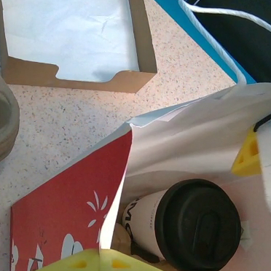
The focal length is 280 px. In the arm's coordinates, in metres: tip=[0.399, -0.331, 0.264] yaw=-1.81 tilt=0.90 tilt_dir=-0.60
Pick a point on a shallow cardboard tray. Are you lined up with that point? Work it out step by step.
Shallow cardboard tray: at (31, 75)
Spot straight below the gripper: (27, 263)
Gap right in the image: about -0.001 m
Gap up in the image: about 0.221 m
Image right, in the arm's axes = (cos(yaw), sin(yaw)) = (cos(-1.81), sin(-1.81)) = (-0.237, -0.972)
Image up, in the arm's axes = (-sin(yaw), cos(yaw)) = (0.972, -0.237)
Move = gap right * image right + gap up * image up = -0.001 * (-0.237, -0.972) + 0.221 * (0.972, -0.237) = (0.215, -0.051) m
Target = tip + move = (0.399, -0.331) + (0.215, -0.051) = (0.614, -0.382) m
Length of the move = sqrt(0.215^2 + (-0.051)^2) = 0.221 m
Lined up (within 0.02 m)? 0.221 >= 0.02, so no
